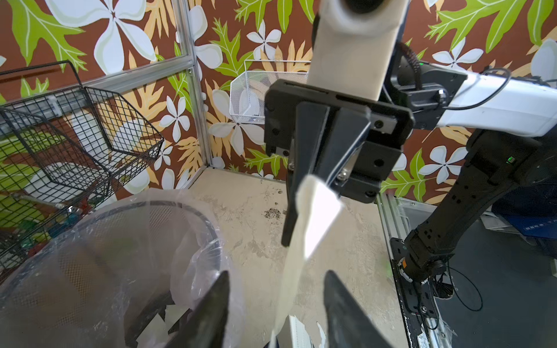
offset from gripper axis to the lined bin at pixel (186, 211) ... 5.7 inches to the left, 4.2 inches down.
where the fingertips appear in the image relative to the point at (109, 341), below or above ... Above.
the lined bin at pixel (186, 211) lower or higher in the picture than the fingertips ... Higher.
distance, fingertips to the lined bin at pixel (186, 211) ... 10.3 inches.
